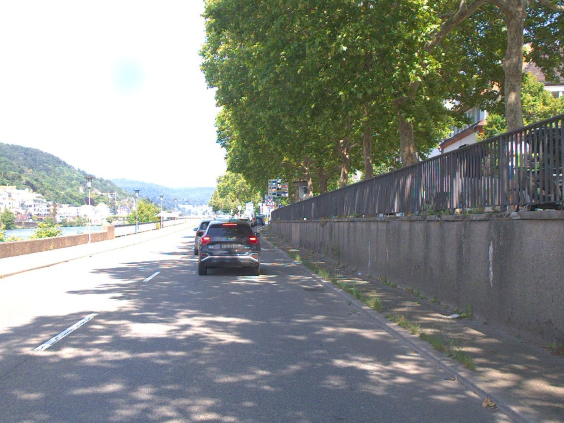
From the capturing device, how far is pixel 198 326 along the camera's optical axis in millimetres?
9557

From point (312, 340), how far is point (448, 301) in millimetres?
2965

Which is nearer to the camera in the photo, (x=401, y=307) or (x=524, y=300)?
(x=524, y=300)

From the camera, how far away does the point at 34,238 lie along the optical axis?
3709 centimetres

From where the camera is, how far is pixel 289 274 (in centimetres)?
1917

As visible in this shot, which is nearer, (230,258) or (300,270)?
(230,258)

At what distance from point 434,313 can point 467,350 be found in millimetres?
2960

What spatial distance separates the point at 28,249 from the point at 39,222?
8.10 meters

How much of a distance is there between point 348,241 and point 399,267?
6077mm

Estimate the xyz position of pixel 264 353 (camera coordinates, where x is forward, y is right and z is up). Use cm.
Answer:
(760, -21, -158)

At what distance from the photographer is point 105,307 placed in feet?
37.5

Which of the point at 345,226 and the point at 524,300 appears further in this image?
the point at 345,226

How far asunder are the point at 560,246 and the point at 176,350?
4434 mm

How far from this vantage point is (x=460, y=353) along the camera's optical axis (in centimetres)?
694

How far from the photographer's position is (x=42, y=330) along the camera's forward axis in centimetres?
906

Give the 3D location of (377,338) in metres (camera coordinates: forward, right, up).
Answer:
(8.73, 1.26, -1.61)

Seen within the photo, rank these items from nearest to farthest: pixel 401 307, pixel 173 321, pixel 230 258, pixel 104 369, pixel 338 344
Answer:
pixel 104 369, pixel 338 344, pixel 173 321, pixel 401 307, pixel 230 258

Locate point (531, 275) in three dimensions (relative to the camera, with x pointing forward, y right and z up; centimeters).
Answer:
(772, 290, -71)

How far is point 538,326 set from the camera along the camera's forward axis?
7.56 metres

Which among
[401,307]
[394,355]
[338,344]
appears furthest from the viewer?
[401,307]

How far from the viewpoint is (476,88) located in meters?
29.9

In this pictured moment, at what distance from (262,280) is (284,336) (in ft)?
27.5

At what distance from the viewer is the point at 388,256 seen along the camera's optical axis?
14.8 metres
